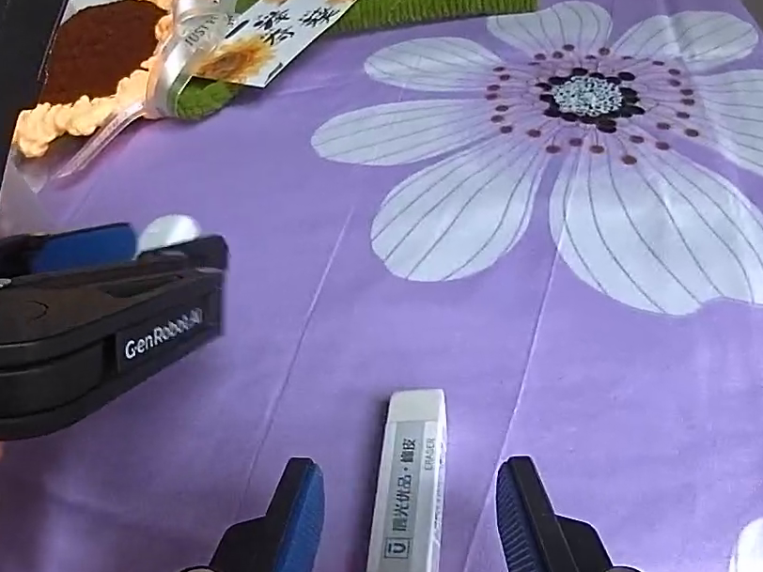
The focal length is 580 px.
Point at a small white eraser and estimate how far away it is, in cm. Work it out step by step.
Location: (409, 488)
Endpoints: (375, 505), (442, 510)
Size in the image = sqrt((442 - 375)**2 + (510 - 505)**2) = 67 px
True size ~ 1.7 cm
Depth = focal length * true size / size in the image = 580 * 1.7 / 67 = 14.7 cm
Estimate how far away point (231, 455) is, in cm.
17.3
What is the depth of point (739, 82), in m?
0.226
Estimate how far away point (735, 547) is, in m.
0.118
